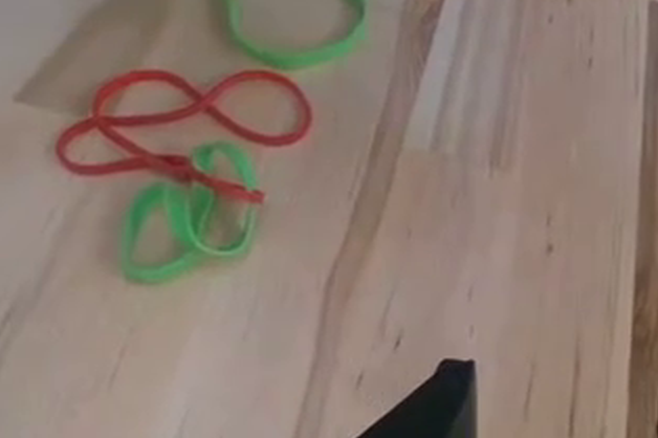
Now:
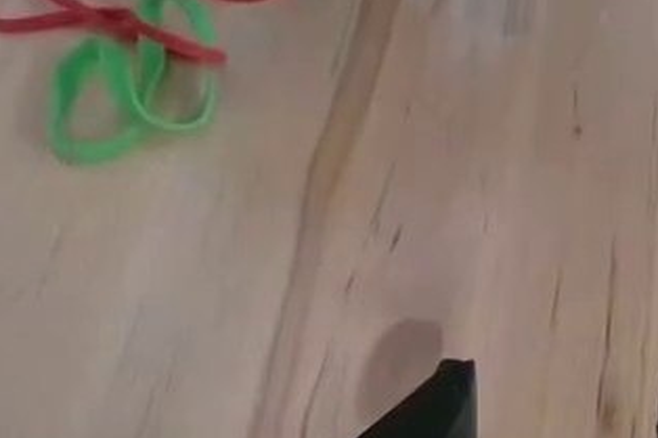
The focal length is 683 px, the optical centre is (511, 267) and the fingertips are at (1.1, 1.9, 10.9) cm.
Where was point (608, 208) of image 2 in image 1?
[574, 315]
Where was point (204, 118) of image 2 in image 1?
[244, 245]
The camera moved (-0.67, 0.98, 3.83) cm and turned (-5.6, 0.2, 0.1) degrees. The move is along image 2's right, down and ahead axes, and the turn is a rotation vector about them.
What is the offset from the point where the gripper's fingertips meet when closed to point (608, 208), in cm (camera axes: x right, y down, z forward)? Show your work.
Match in image 1: (574, 315)
Lens distortion: small
With the camera's turn undone = (574, 315) rotated by (5.6, -0.2, -0.1) degrees = (571, 248)
Parallax in y = 248 - 208 = 40 px
Pixels from centre = 248 - 267 = -19 px
Depth = (focal length * move down - pixels from centre * move ahead) / parallax = (683 * 0.98 - (-19) * 3.83) / 40 = (669.34 - (-72.77)) / 40 = 742.11 / 40 = 18.6 cm
Right of the camera = (x - centre x) * depth / focal length = (608 - 511) * 18.6 / 683 = 2.6 cm
Down from the camera = (y - centre y) * depth / focal length = (208 - 267) * 18.6 / 683 = -1.6 cm
From the fingertips = (right, down, depth) - fingertips = (2.6, -1.6, 18.6) - (1.1, 1.9, 10.9) = (1.5, -3.5, 7.7) cm
Would the fingertips close on that exact spot? no
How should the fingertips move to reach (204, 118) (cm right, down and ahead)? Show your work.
Match in image 1: (244, 245)
Lens distortion: small
With the camera's turn undone = (244, 245) rotated by (5.6, -0.2, -0.1) degrees = (239, 178)
Parallax in y = 178 - 118 = 60 px
Pixels from centre = 178 - 267 = -89 px
Depth = (focal length * move down - pixels from centre * move ahead) / parallax = (683 * 0.98 - (-89) * 3.83) / 60 = (669.34 - (-340.87)) / 60 = 1010.21 / 60 = 16.8 cm
Right of the camera = (x - centre x) * depth / focal length = (204 - 511) * 16.8 / 683 = -7.6 cm
Down from the camera = (y - centre y) * depth / focal length = (118 - 267) * 16.8 / 683 = -3.7 cm
From the fingertips = (right, down, depth) - fingertips = (-7.6, -3.7, 16.8) - (1.1, 1.9, 10.9) = (-8.7, -5.6, 5.9) cm
Would the fingertips close on that exact spot? no
